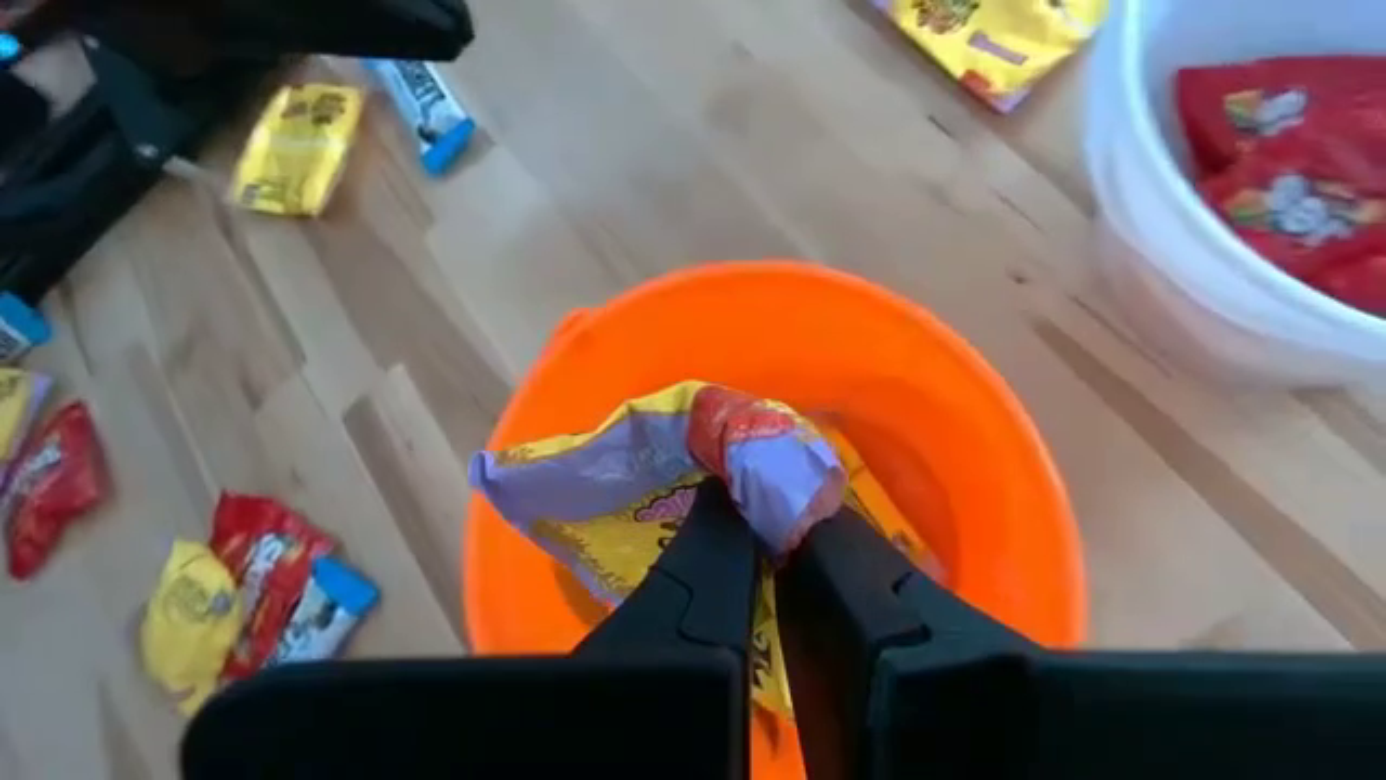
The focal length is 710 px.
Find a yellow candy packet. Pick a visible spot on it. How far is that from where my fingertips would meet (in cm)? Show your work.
Where the fingertips would meet: at (774, 509), depth ≈ 10.9 cm
Yellow candy packet: at (291, 163), depth ≈ 38.1 cm
Forward = object depth - fingertip depth = 38.1 - 10.9 = 27.2 cm
Right of the fingertips ≈ -23.8 cm
Down from the fingertips ≈ -14.2 cm
Total distance = √(forward² + right² + down²) = √(27.2² + (-23.8)² + (-14.2)²) = 38.8 cm
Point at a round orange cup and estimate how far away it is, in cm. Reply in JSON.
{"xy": [782, 328], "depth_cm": 20.0}
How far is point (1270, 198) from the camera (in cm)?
21.9
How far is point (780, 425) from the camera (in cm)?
9.2
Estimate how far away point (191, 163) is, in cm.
41.3
